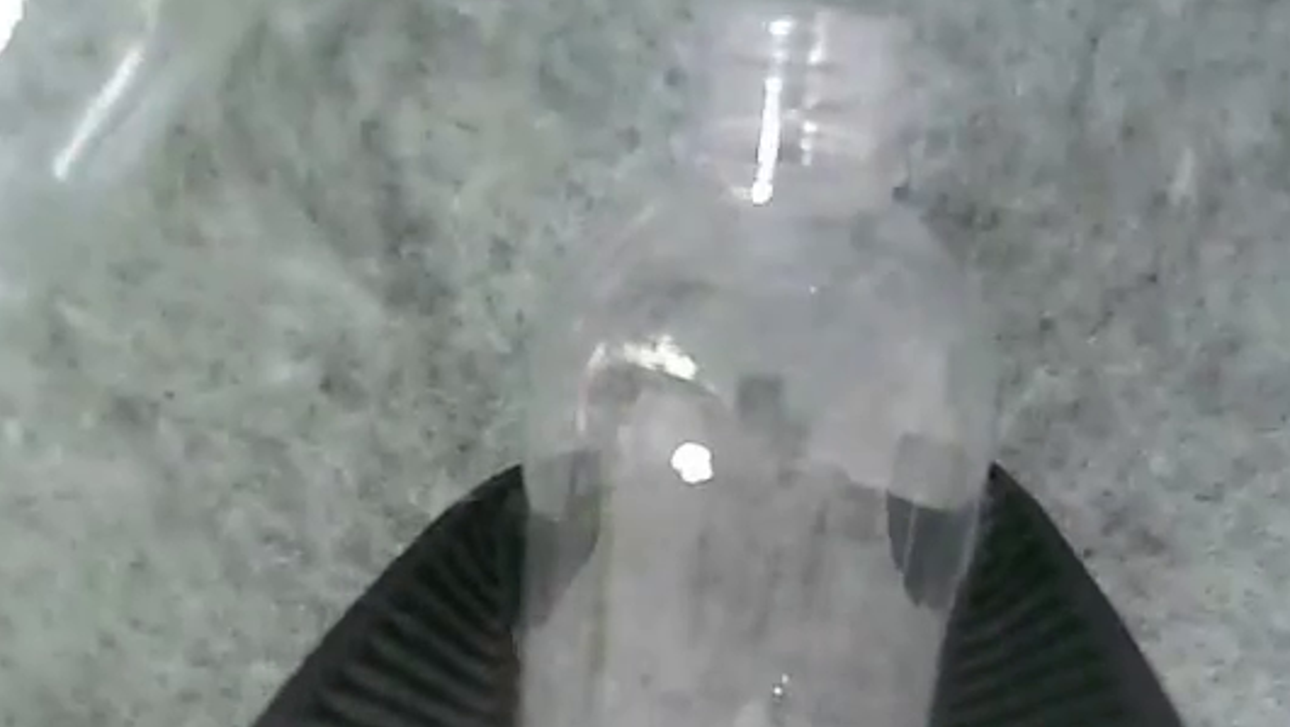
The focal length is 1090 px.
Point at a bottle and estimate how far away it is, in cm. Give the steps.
Position in the image: (764, 358)
Edges: (531, 440), (990, 454)
Size in pixels = sqrt((990 - 531)^2 + (454 - 440)^2) = 459 px
Real size: about 5.4 cm
Depth = focal length * real size / size in pixels = 1090 * 5.4 / 459 = 12.8 cm
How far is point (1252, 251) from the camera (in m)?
0.136
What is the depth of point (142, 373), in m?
0.126
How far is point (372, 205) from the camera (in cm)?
12.3
